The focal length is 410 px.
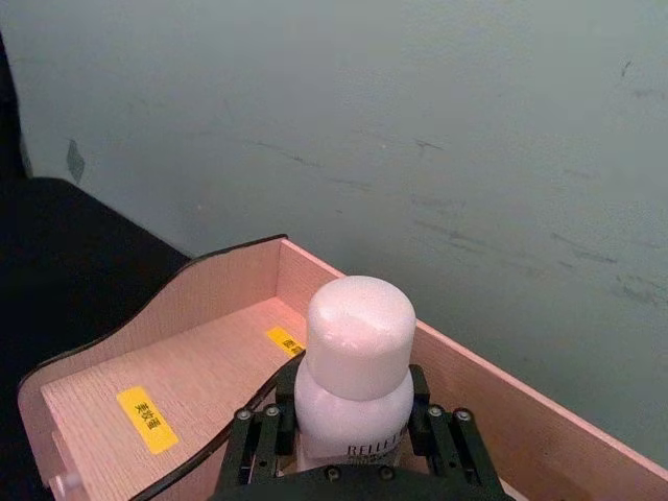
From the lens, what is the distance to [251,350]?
28.6cm

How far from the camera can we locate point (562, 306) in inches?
11.04

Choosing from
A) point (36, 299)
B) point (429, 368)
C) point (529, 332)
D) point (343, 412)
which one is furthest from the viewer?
point (36, 299)

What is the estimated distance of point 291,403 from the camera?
0.142m

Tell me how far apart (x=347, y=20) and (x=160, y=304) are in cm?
25.1

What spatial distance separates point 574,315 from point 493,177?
0.109m

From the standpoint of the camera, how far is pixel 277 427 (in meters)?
0.131

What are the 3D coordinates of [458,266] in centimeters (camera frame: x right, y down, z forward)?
(9.9, 1.2, 31.9)

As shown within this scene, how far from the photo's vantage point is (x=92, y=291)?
0.460 m

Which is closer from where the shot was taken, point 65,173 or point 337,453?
point 337,453

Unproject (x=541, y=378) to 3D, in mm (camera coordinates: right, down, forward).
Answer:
(157, 95, 305)

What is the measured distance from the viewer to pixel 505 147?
0.894 feet

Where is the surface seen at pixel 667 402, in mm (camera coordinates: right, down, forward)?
(213, 96, 259)

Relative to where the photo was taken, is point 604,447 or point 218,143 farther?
point 218,143

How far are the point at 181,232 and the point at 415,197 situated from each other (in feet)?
1.175

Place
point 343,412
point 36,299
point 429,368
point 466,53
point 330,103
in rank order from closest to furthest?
point 343,412 → point 429,368 → point 466,53 → point 330,103 → point 36,299

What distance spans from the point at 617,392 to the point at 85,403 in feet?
1.098

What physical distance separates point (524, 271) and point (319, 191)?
18.9cm

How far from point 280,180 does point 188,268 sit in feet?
0.547

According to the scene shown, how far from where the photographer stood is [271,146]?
1.329 ft

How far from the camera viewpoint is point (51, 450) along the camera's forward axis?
0.832ft

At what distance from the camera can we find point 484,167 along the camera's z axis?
28.4 centimetres

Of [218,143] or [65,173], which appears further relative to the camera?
[65,173]
